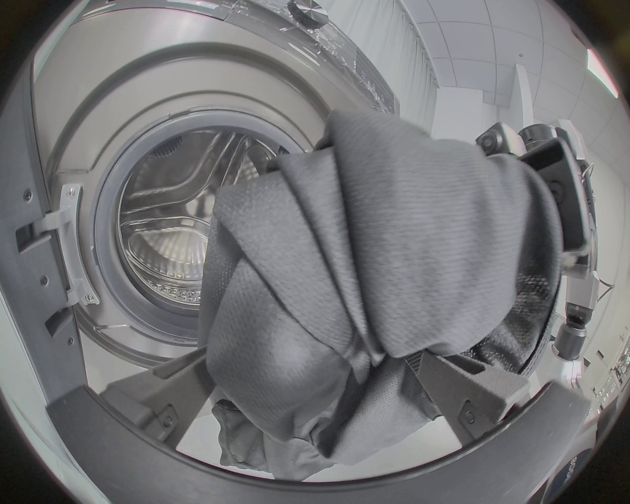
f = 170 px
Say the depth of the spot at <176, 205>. 0.349 metres
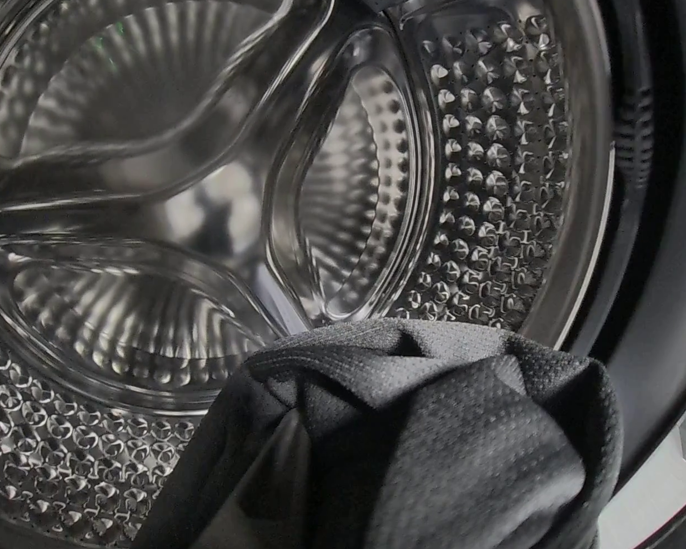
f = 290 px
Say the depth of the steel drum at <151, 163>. 0.188 metres
